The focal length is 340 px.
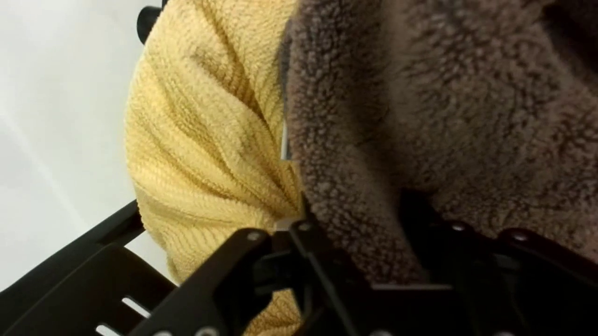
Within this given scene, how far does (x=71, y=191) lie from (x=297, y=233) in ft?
3.782

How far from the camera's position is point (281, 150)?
207 mm

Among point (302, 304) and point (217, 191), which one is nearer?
point (302, 304)

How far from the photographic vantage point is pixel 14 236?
3.137 feet

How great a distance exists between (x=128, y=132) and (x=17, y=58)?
902 millimetres

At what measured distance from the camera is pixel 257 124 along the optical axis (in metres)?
0.206

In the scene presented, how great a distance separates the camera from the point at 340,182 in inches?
5.33

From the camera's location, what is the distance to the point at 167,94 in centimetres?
20.6

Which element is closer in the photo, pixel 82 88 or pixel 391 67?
pixel 391 67

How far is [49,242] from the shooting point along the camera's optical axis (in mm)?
1030

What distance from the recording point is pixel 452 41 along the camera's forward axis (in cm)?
12.6

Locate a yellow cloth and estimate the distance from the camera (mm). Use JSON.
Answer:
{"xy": [210, 130], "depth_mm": 204}

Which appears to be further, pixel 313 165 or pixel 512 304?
pixel 313 165

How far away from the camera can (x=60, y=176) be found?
102.2 centimetres

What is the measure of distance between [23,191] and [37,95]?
10.90 inches

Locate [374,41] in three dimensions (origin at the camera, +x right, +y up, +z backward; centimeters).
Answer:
(2.9, 5.0, -13.3)

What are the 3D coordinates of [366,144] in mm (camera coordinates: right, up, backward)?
(29, 11, -144)

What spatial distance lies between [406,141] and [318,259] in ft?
0.238
